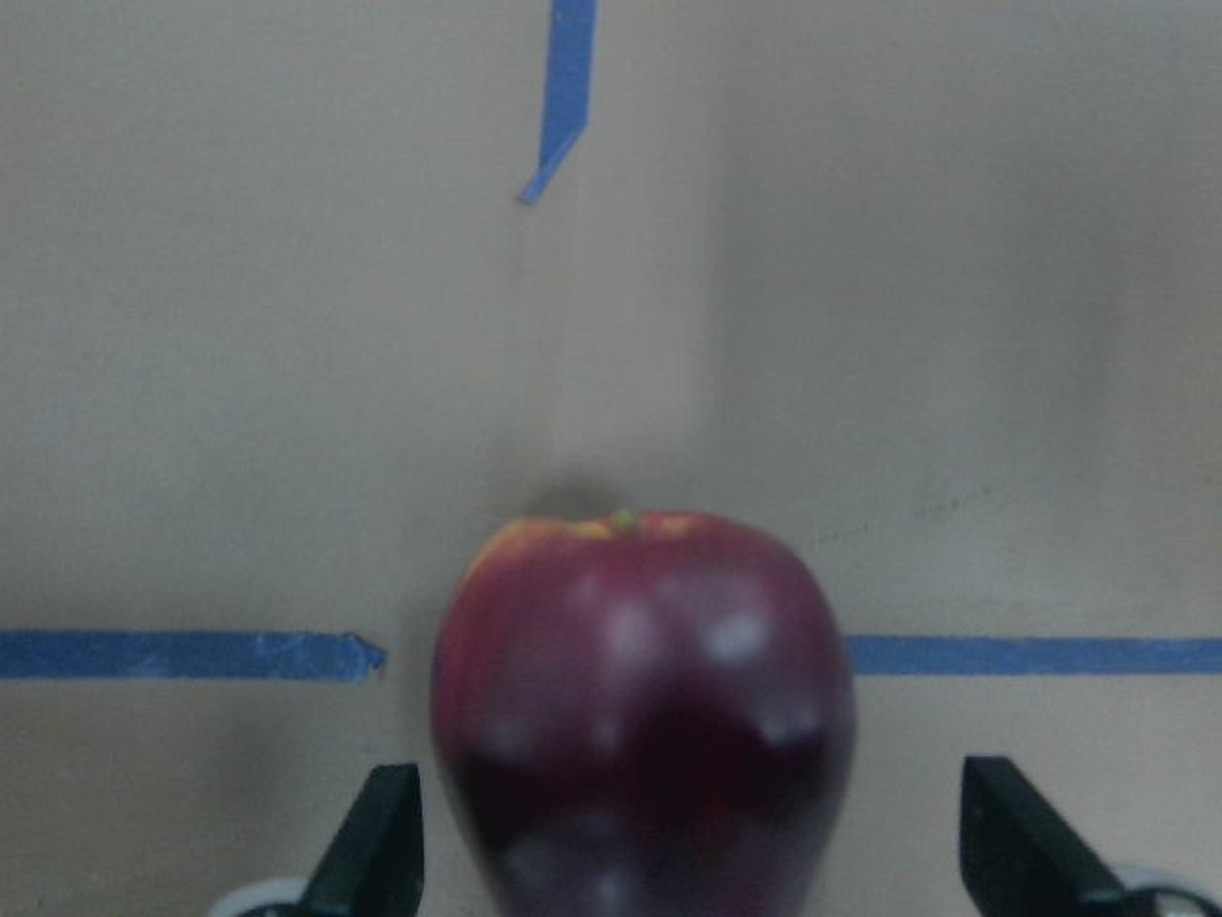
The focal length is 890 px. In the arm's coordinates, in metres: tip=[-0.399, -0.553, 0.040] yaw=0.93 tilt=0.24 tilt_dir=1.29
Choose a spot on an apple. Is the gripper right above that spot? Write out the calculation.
Apple: pixel (642, 698)
Going straight down, the gripper lands at: (665, 755)
Gap right in the image ≈ -0.003 m
Gap up in the image ≈ 0.011 m
Image right, in the arm's axes = (cos(yaw), sin(yaw)) = (cos(0.93), sin(0.93)) = (0.598, 0.802)
Image up, in the arm's axes = (-sin(yaw), cos(yaw)) = (-0.802, 0.598)
Move = gap right × image right + gap up × image up = -0.003 × (0.598, 0.802) + 0.011 × (-0.802, 0.598) = (-0.011, 0.004) m
New position = tip + move = (-0.399, -0.553) + (-0.011, 0.004) = (-0.410, -0.549) m
Distance to move = √((-0.011)² + 0.004²) = 0.012 m
Lined up (within 0.02 m)? 0.012 < 0.02, so yes
